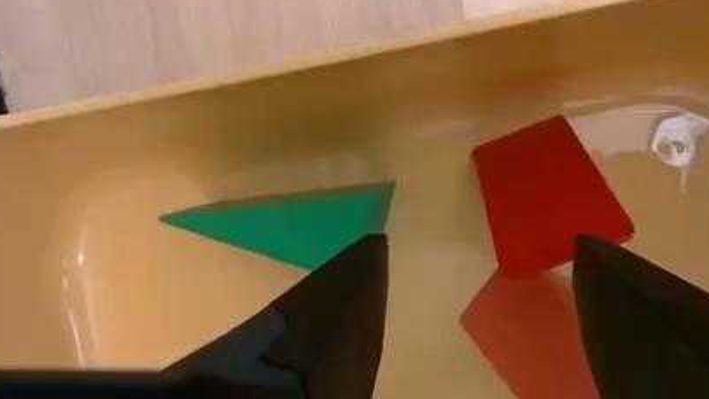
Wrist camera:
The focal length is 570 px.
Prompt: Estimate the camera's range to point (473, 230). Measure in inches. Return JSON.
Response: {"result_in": 7.0}

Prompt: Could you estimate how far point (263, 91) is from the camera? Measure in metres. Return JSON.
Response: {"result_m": 0.123}

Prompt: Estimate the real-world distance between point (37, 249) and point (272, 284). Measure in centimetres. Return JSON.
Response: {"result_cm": 7.7}

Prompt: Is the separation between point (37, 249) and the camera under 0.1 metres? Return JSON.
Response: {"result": false}

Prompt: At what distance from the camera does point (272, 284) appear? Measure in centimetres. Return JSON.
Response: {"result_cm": 19.8}

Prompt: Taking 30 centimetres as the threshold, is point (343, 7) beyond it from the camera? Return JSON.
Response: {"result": false}

